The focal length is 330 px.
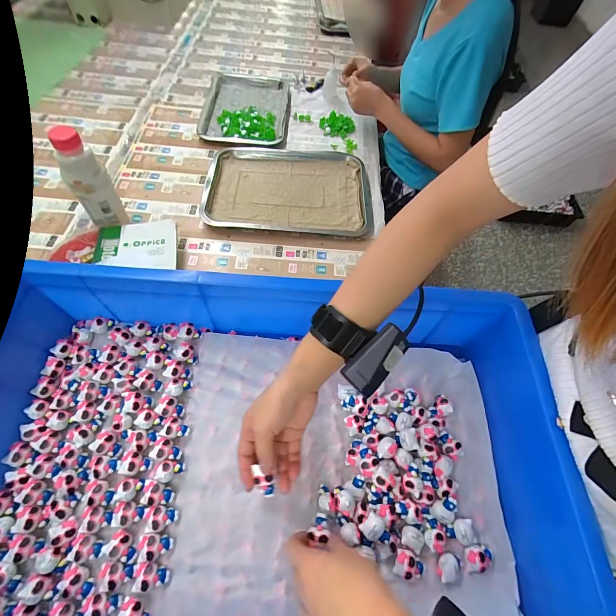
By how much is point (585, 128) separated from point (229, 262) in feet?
1.809

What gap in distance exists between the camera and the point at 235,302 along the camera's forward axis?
44.3cm

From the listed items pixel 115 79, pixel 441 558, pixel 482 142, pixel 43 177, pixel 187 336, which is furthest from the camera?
pixel 115 79

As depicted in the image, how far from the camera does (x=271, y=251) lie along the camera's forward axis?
0.669 meters

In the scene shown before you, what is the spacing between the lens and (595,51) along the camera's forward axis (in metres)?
0.185

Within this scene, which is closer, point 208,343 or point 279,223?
point 208,343

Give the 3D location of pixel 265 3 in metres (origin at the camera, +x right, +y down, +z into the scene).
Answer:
(-0.182, -1.286, 1.390)

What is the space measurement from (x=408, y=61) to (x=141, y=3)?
1.019m

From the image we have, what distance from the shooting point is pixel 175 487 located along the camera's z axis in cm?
39.9

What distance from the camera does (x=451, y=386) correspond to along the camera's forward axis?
18.92 inches

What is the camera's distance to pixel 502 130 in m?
0.237

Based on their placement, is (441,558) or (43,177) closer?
(441,558)

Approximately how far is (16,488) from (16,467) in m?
0.024

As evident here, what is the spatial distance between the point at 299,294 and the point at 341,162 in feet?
1.784

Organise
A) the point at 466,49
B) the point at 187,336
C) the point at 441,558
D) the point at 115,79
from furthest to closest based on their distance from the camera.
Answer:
the point at 115,79, the point at 466,49, the point at 187,336, the point at 441,558

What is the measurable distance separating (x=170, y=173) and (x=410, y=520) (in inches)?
32.06

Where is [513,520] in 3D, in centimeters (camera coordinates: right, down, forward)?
(25.7, 26.6, 41.1)

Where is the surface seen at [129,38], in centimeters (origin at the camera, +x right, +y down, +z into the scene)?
(-61.1, -92.2, 112.5)

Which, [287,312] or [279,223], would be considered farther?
[279,223]

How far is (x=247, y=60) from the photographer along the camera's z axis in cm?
110.3

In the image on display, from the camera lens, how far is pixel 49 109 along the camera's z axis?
2.906 ft

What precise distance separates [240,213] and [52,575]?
0.620 metres

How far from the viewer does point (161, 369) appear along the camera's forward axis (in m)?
0.460
